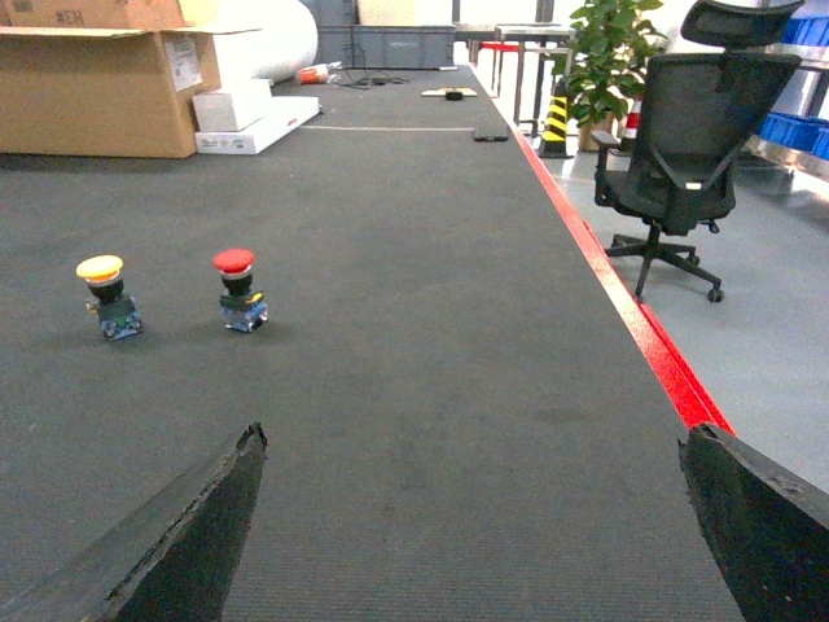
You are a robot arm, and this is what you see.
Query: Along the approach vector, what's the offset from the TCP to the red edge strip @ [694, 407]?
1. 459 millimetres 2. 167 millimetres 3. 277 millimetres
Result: 3
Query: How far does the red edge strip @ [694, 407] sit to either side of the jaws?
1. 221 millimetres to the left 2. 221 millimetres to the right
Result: 2
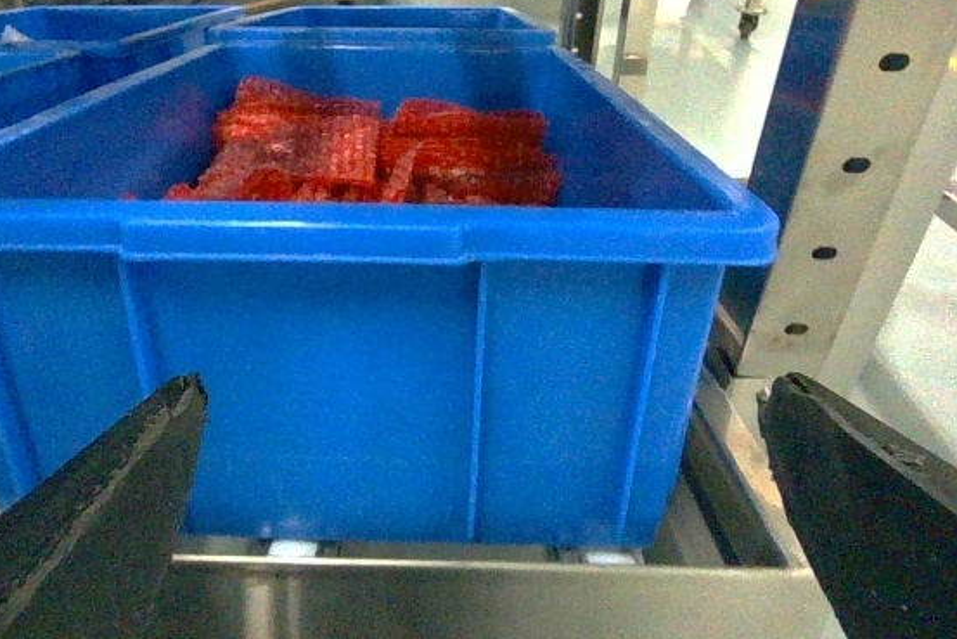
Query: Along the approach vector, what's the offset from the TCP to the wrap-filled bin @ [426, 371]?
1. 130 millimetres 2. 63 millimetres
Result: 1
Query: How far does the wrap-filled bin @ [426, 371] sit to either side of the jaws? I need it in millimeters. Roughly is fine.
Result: 7 millimetres to the left.
